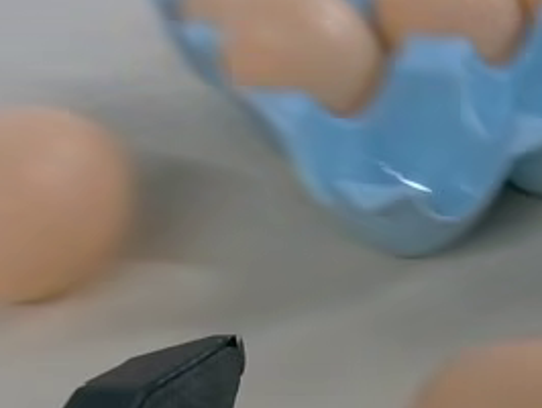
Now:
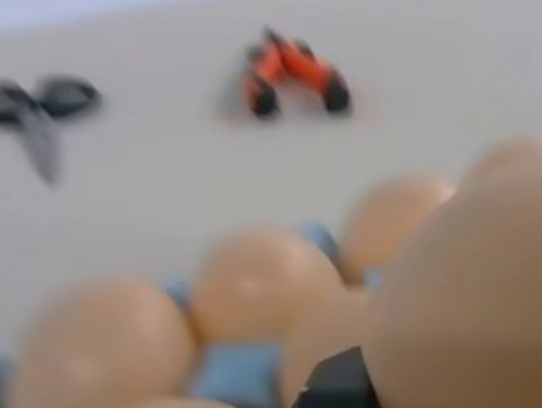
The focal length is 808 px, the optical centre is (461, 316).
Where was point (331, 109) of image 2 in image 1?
out of view
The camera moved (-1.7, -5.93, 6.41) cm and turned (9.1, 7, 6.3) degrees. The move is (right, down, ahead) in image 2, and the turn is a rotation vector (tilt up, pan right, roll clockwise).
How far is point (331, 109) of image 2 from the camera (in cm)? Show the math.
Match in image 1: out of view, so can't triangulate
Depth: about 41.0 cm
